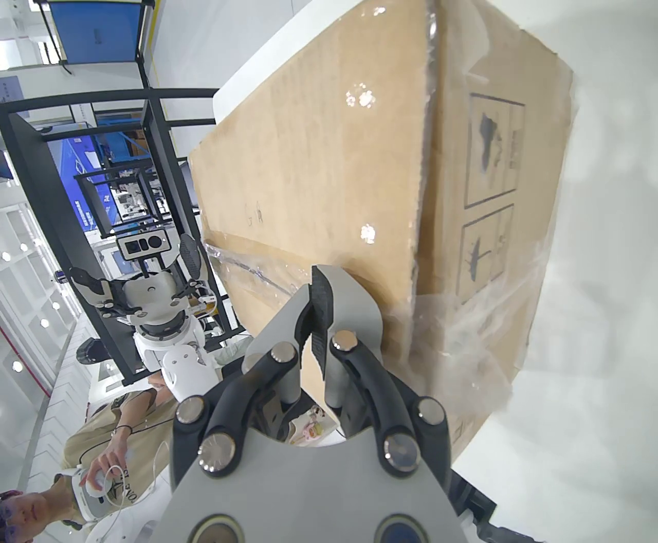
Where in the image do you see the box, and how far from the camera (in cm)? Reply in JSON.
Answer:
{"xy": [335, 179], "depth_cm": 11.3}

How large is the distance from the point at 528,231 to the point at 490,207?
0.06 meters

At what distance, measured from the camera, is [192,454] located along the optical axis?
0.06 m

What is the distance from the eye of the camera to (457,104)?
76mm

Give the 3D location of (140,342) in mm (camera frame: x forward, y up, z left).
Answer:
(369, -105, 275)

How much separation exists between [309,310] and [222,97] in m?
0.58

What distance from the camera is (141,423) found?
30.43 inches

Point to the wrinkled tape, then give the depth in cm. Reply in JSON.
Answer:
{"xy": [247, 268], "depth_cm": 23.9}

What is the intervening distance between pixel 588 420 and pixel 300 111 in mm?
321

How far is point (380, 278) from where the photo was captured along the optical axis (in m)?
0.11

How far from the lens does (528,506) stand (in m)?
0.27

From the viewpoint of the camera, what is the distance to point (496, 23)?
0.08 m

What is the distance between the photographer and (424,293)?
102 mm

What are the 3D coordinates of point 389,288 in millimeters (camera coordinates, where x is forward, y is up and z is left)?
(105, -7, -28)

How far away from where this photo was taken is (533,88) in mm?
103

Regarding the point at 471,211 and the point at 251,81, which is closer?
the point at 471,211

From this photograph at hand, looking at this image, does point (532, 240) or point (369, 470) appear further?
point (532, 240)

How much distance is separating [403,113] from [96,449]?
114.3 cm

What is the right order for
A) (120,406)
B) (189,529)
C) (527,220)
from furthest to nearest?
(120,406) > (527,220) > (189,529)
